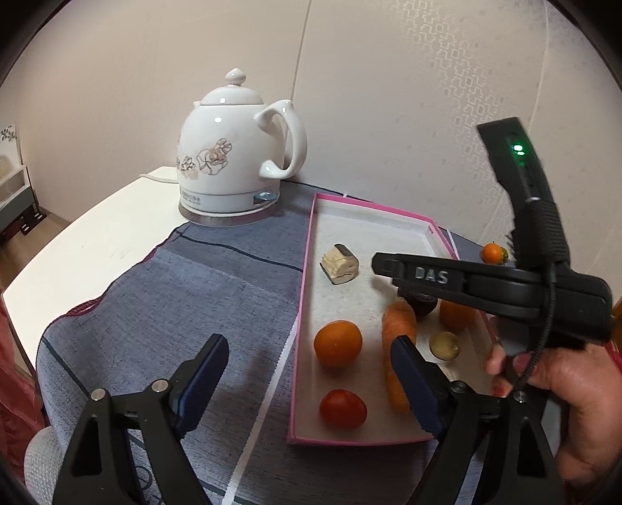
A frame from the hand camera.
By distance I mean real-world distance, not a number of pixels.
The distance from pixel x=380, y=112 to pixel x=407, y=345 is 0.339m.
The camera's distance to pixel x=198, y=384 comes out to 0.076m.
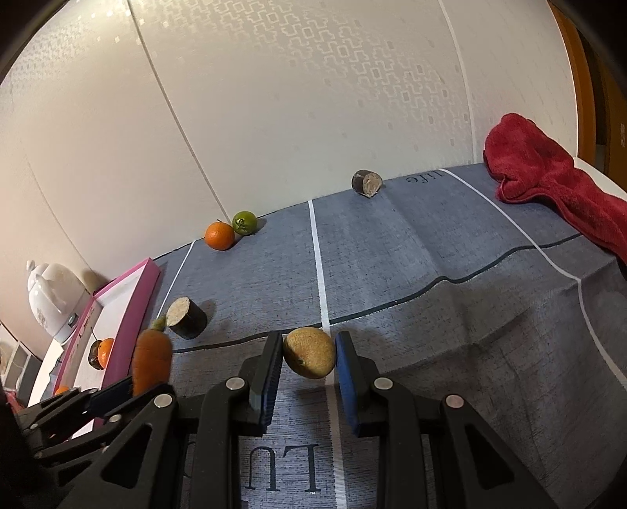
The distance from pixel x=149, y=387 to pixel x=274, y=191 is 0.277m.
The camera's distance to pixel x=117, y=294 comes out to 0.329m.
